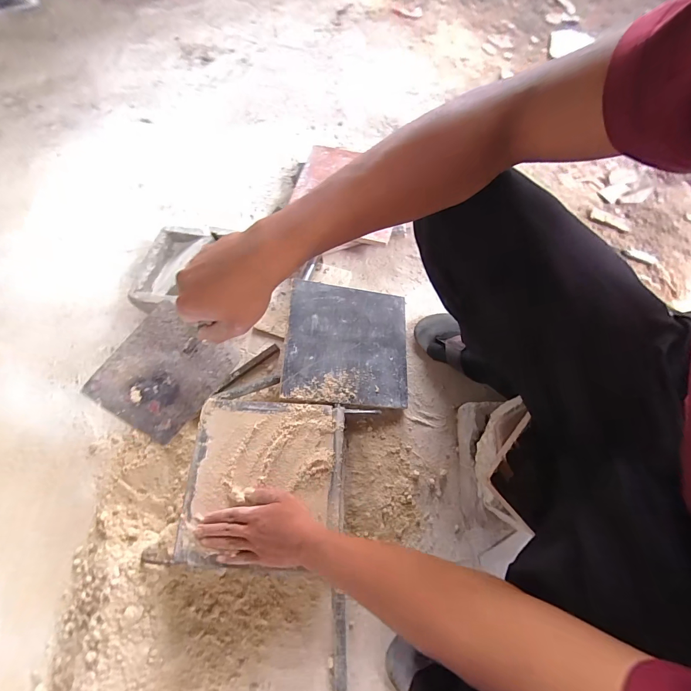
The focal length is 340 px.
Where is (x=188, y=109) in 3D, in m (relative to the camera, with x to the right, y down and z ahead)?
(-0.447, -0.670, 0.954)

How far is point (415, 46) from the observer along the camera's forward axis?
109.5cm

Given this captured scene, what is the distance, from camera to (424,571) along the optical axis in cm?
30.3

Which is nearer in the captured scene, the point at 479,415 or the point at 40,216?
the point at 479,415

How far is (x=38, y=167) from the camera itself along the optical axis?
87.8cm

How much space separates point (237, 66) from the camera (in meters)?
1.02

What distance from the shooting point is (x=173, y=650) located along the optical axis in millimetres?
513

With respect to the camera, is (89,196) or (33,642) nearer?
(33,642)

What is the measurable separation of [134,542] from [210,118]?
3.396 feet

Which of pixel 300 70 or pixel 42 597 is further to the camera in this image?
pixel 300 70

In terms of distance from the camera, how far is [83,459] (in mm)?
657

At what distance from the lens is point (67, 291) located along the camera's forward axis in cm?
77.2

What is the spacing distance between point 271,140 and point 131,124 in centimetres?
38.2

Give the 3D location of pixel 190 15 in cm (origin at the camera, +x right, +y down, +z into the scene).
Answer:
(-50.5, -107.3, 109.1)

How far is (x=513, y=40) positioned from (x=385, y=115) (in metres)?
0.64

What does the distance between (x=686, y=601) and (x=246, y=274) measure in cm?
43.5

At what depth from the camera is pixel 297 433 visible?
1.787ft

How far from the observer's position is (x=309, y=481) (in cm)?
52.0

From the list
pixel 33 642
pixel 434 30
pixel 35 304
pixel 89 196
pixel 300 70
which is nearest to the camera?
pixel 33 642

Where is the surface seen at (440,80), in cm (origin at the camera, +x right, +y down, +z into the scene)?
(29.1, -81.1, 102.4)

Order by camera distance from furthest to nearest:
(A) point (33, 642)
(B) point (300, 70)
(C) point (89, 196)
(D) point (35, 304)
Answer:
(B) point (300, 70), (C) point (89, 196), (D) point (35, 304), (A) point (33, 642)

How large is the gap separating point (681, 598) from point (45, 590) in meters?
0.89

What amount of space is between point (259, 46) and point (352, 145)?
484 mm
